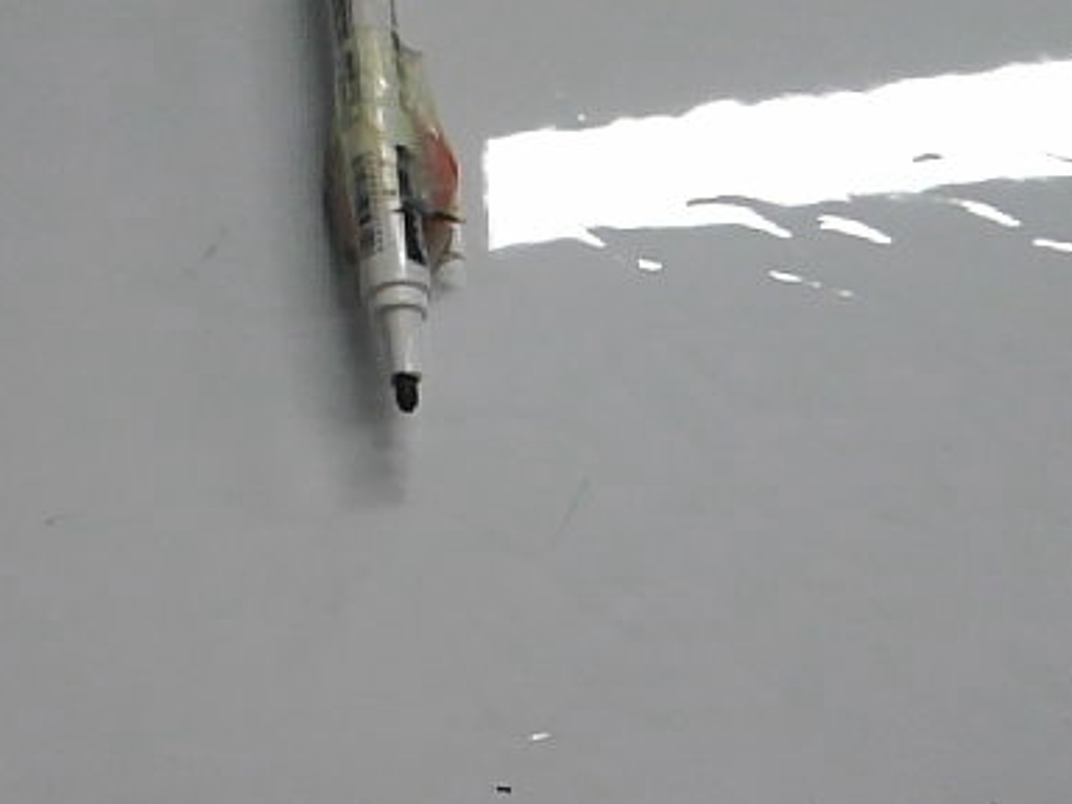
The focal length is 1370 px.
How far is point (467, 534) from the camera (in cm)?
29.2
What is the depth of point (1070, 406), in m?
0.30
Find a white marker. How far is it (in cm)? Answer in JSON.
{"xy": [381, 196], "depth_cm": 28.8}
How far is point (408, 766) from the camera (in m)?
0.28
